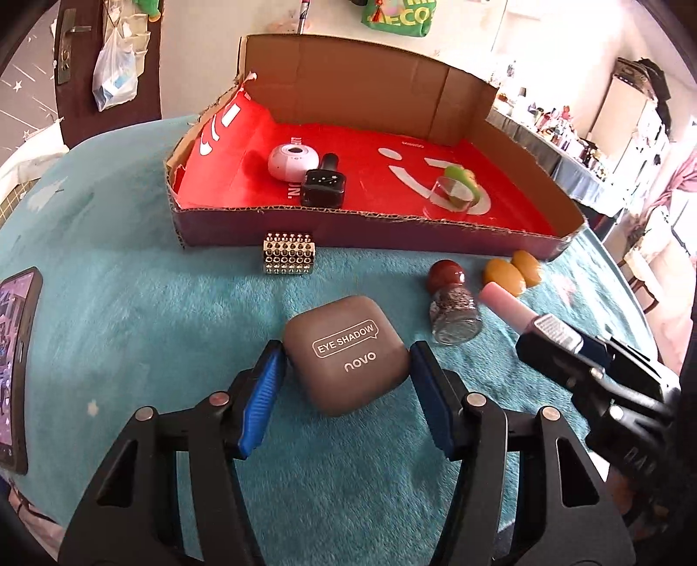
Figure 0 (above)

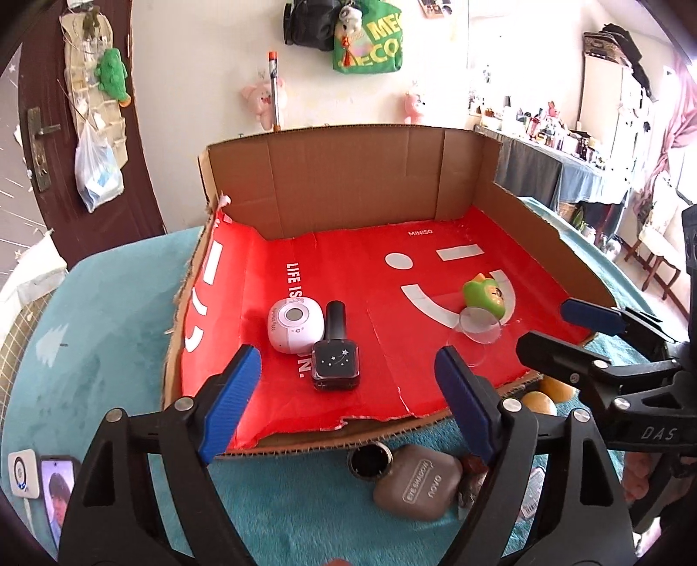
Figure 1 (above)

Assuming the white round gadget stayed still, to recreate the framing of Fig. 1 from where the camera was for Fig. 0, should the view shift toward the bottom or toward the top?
Toward the top
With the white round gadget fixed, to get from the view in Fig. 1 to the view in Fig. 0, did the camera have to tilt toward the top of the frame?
No
